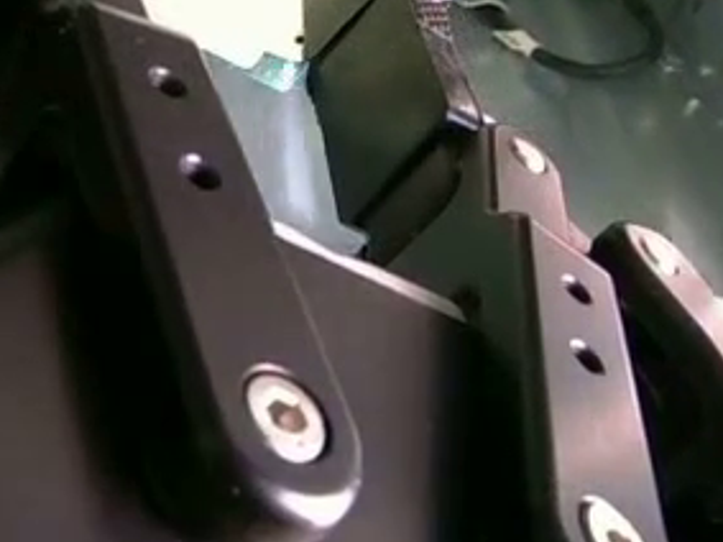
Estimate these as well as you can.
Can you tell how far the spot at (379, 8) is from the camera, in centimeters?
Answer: 15.4 cm.
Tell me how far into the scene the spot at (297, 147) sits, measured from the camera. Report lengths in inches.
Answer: 10.6 in.
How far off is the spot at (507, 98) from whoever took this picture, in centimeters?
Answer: 30.1 cm.
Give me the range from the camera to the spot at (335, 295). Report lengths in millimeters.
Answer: 94 mm.
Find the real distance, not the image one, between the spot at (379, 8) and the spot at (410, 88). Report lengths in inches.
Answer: 0.7 in.
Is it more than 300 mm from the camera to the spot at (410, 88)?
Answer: No.
